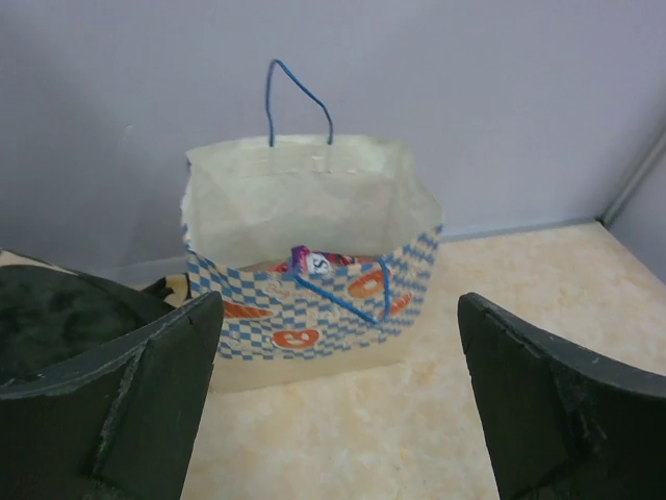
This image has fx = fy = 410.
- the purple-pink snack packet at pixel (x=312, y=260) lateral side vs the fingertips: left
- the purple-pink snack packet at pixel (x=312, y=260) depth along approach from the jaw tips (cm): 26.4
